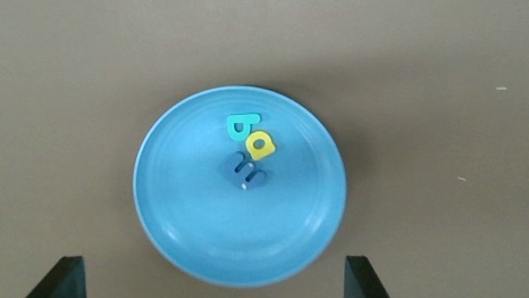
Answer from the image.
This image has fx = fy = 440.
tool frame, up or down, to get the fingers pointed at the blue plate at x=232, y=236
Down

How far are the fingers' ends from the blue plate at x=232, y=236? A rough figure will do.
About 28 cm

